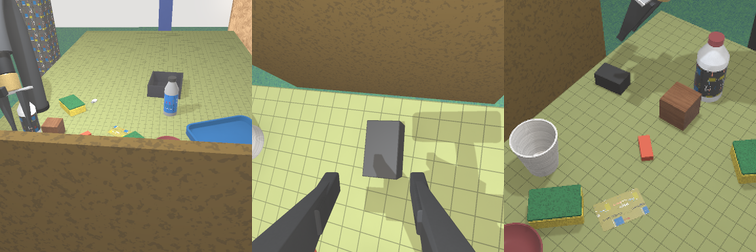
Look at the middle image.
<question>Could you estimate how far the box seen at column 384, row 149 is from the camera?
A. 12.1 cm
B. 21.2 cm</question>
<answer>B</answer>
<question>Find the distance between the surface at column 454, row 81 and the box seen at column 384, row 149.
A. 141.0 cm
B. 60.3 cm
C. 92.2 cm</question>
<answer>B</answer>
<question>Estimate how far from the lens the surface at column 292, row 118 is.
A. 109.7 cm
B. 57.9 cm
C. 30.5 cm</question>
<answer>C</answer>
